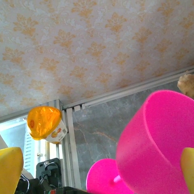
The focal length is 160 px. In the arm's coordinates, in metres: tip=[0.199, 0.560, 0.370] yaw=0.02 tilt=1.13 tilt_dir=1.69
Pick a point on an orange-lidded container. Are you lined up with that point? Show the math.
Orange-lidded container: pixel (45, 123)
Going straight down, the gripper lands at: (124, 189)
Error right in the image ≈ -0.199 m
Error up in the image ≈ 0.168 m
Image right, in the arm's axes = (cos(yaw), sin(yaw)) = (cos(0.02), sin(0.02)) = (1.000, 0.020)
Image up, in the arm's axes = (-sin(yaw), cos(yaw)) = (-0.020, 1.000)
Move = error right × image right + error up × image up = -0.199 × (1.000, 0.020) + 0.168 × (-0.020, 1.000) = (-0.202, 0.164) m
Goal = tip + move = (0.199, 0.560) + (-0.202, 0.164) = (-0.003, 0.724) m
Length of the move = √((-0.202)² + 0.164²) = 0.260 m
Lined up (within 0.02 m)? 0.260 ≥ 0.02, so no
